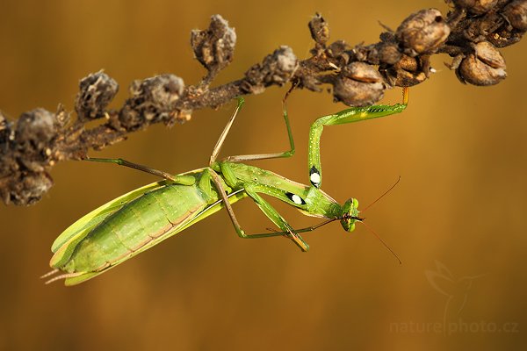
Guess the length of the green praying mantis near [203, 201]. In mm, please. approx. 80 millimetres
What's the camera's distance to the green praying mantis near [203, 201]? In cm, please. approx. 17.2 centimetres
